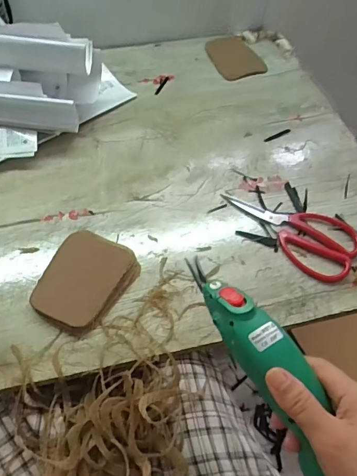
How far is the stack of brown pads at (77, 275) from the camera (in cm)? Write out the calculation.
Edges: (113, 241), (49, 322)
Actual span: about 12.4 cm
Span in the image = sqrt((113 - 49)^2 + (322 - 241)^2) = 103 px
Focal length: about 420 px
Distance from the camera = focal length * actual span / span in the image = 420 * 12.4 / 103 = 50.6 cm
